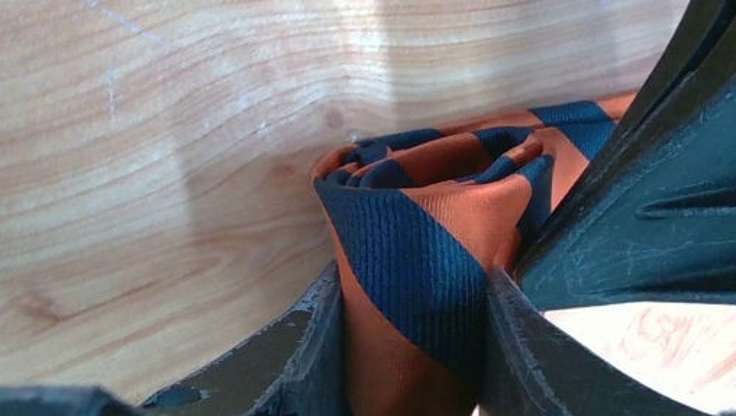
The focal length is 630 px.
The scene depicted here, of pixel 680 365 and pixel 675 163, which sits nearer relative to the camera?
pixel 675 163

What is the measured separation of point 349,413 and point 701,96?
0.094 m

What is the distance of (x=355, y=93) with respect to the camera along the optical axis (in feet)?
0.541

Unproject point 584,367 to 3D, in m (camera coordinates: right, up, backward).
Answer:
(0.030, -0.022, -0.084)

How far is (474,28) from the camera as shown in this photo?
18.1 centimetres

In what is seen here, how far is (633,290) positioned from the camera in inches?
5.73

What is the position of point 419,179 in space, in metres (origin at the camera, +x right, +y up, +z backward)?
(0.011, 0.006, -0.136)

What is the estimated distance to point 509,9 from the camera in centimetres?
18.6

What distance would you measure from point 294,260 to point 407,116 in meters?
0.050

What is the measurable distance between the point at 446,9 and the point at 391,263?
9.4cm

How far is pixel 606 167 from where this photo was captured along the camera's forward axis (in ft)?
0.459

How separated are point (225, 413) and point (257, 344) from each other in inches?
1.14

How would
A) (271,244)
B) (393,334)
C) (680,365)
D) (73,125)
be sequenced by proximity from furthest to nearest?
(680,365) → (271,244) → (73,125) → (393,334)

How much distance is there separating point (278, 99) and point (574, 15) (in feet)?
0.349

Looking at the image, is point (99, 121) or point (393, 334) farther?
point (99, 121)

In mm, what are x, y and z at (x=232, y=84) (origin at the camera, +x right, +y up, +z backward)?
(-31, 29, -149)

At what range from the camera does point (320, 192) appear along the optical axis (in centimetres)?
12.1

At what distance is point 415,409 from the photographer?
0.118 metres

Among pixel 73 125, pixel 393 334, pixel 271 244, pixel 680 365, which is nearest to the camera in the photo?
pixel 393 334

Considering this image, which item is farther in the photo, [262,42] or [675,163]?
[262,42]

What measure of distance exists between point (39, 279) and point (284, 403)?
0.083m

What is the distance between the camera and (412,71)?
17.2cm

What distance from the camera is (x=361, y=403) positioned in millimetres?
120
